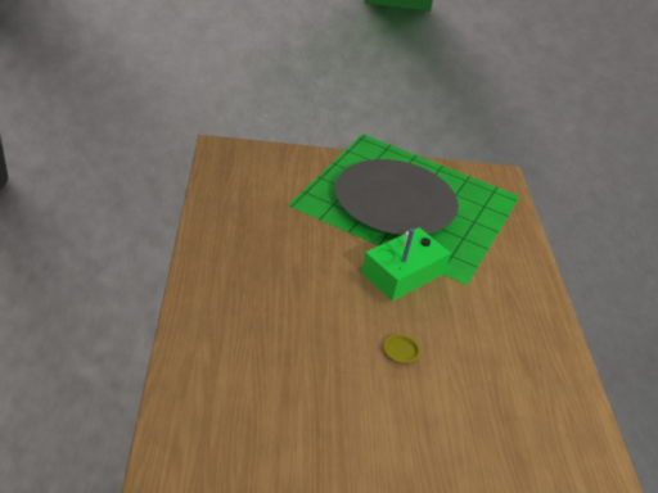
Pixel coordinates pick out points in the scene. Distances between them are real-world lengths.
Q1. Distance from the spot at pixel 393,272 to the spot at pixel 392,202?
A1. about 9.7 inches

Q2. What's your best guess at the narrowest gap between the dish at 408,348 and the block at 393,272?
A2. about 3.0 inches

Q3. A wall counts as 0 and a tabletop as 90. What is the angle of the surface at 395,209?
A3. about 90°

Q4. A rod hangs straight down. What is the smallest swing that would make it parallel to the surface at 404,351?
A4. about 90°

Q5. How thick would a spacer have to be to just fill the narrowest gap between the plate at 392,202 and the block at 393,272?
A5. about 0.5 inches

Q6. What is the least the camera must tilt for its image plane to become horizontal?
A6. about 50°

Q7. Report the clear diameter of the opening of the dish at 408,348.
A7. about 1.8 inches

